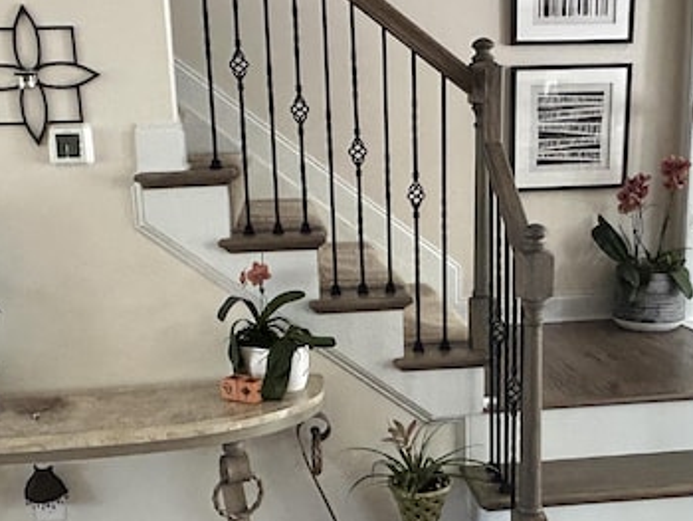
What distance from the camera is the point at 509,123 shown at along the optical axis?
13.6 feet

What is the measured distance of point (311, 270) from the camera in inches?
113

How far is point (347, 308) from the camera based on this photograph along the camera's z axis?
9.33 feet

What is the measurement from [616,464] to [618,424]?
140mm

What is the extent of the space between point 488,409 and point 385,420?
34 centimetres

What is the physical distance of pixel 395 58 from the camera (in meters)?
4.06

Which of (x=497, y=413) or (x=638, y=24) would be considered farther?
(x=638, y=24)

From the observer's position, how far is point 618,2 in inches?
162

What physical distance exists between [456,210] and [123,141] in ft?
6.04

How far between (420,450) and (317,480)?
352 millimetres

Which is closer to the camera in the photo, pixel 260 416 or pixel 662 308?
pixel 260 416

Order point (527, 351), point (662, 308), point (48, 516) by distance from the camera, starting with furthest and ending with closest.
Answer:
1. point (662, 308)
2. point (48, 516)
3. point (527, 351)

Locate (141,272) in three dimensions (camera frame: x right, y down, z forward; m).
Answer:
(-0.63, 0.04, 2.81)

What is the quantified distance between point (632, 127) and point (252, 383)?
246 cm

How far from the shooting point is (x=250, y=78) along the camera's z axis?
400cm

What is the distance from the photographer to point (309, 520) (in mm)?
2959

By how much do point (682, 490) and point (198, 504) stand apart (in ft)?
5.04

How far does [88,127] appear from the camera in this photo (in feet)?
8.98

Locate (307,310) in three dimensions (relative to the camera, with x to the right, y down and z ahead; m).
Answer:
(-0.12, 0.16, 2.87)

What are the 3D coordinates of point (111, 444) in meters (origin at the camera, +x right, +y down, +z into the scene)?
(-0.62, 0.49, 2.38)

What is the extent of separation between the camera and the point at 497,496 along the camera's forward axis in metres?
2.78

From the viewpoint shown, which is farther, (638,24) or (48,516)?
(638,24)

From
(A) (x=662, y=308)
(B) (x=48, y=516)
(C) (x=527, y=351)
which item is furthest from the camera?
(A) (x=662, y=308)
